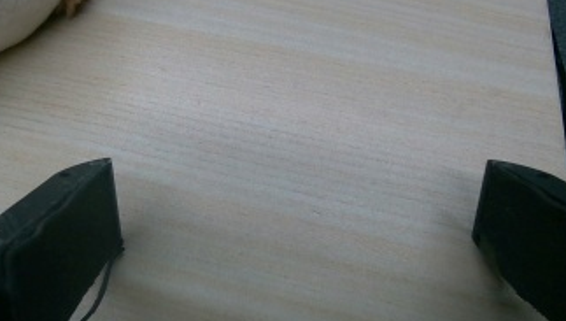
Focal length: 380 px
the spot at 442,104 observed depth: 13 centimetres
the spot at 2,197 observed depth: 11 centimetres
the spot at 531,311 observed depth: 10 centimetres
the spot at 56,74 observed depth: 12 centimetres
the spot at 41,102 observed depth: 12 centimetres
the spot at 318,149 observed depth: 12 centimetres
